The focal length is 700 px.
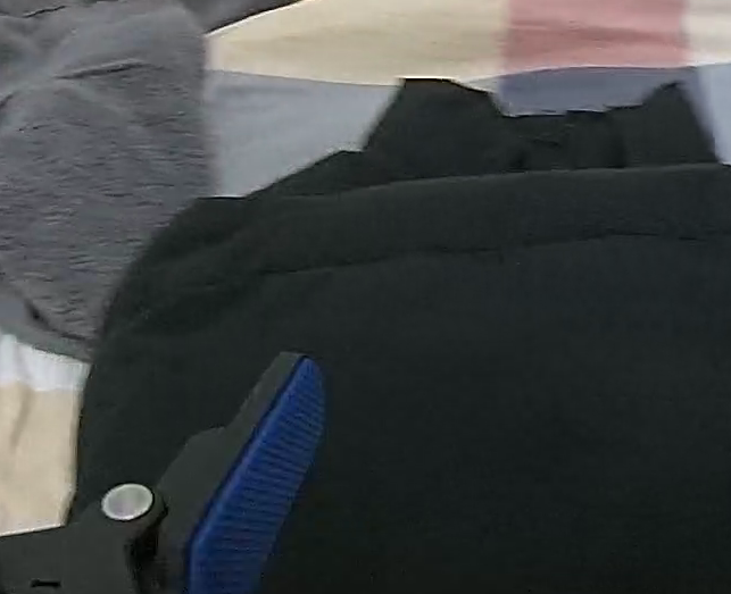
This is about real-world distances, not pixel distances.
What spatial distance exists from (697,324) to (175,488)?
0.154m

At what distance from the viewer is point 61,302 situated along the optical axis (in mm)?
401

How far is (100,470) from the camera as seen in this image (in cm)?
21.5

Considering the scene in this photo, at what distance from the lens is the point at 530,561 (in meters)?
0.158

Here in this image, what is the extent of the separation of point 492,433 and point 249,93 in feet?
1.516

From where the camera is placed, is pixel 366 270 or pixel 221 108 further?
pixel 221 108

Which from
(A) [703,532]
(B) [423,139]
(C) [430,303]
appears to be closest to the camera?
(A) [703,532]

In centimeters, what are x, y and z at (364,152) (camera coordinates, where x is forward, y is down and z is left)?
(40.4, -8.3, 0.2)

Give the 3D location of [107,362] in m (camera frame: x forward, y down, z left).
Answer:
(0.239, 0.026, 0.093)

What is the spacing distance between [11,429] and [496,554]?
329 millimetres

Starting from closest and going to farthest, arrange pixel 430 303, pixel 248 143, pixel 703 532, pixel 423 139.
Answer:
pixel 703 532, pixel 430 303, pixel 423 139, pixel 248 143

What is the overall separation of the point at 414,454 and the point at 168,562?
0.362 feet

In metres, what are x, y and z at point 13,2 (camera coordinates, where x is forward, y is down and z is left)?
(0.654, -0.292, 0.408)

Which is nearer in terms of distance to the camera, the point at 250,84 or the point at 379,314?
the point at 379,314

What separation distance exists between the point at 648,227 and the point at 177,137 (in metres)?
0.369

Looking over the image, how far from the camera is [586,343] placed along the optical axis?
18.7 cm

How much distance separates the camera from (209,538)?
81mm

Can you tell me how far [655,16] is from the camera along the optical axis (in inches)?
23.00

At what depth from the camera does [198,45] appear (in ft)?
1.845

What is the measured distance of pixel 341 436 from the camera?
0.618 ft

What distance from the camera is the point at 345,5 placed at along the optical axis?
0.600m

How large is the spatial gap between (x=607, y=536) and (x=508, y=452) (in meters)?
0.033

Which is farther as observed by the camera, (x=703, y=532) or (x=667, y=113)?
(x=667, y=113)
